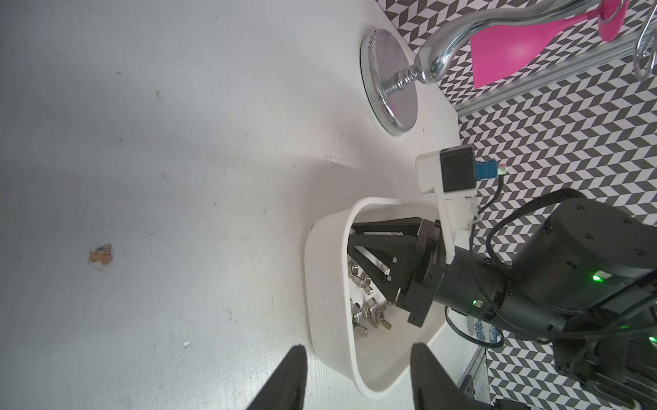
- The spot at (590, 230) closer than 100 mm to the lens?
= No.
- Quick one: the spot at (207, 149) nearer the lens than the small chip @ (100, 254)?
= No.
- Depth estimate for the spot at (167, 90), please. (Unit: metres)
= 0.155
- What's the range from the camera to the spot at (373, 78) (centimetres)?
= 33.6
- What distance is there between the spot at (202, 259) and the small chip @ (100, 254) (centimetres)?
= 5.0
